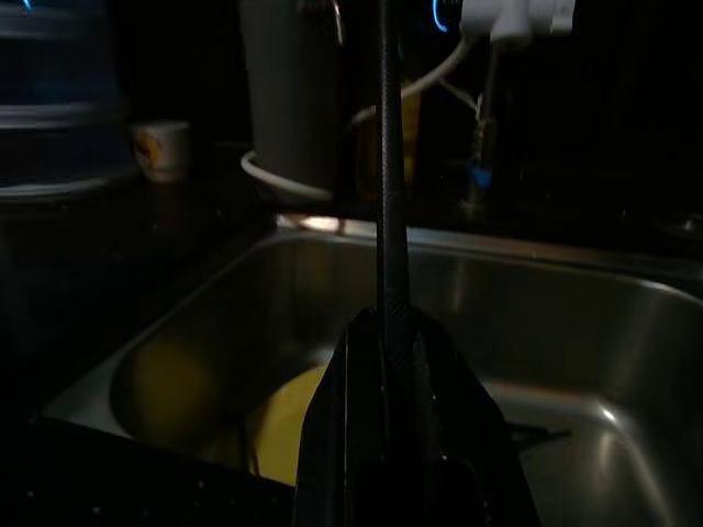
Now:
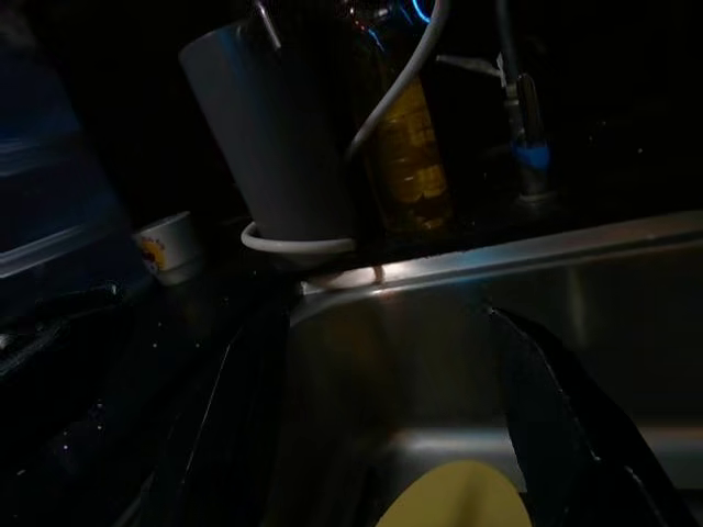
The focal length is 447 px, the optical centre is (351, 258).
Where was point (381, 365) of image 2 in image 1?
[323, 294]
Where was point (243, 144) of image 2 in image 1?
[269, 90]
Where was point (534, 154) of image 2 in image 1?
[481, 175]
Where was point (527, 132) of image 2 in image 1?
[482, 158]
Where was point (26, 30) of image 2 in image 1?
out of view
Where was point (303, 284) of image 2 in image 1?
[279, 216]
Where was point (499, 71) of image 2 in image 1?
[476, 107]
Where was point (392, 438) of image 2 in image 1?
[313, 352]
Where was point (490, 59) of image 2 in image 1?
[473, 96]
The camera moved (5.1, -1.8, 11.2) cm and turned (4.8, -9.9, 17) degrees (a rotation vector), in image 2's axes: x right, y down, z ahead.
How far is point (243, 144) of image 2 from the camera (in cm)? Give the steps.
Match in image 1: (269, 90)
Lens distortion: small
Corrected for the turn = (269, 90) rotated by (-4.8, 9.9, -17) degrees = (309, 153)
Shift in x = 309 - 243 = 66 px
Pixels from centre = 309 - 351 = -42 px
Depth = (focal length * move right - pixels from centre * move ahead) / shift = (447 * 5.1 - (-42) * 11.2) / 66 = (2279.7 - (-470.4)) / 66 = 2750.1 / 66 = 41.7 cm
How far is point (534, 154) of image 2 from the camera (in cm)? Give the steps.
Match in image 1: (481, 175)
Lens distortion: small
Corrected for the turn = (481, 175) rotated by (-4.8, 9.9, -17) degrees = (539, 161)
Shift in y = 161 - 154 = 7 px, too small to triangulate
Depth by eye: about 34.6 cm
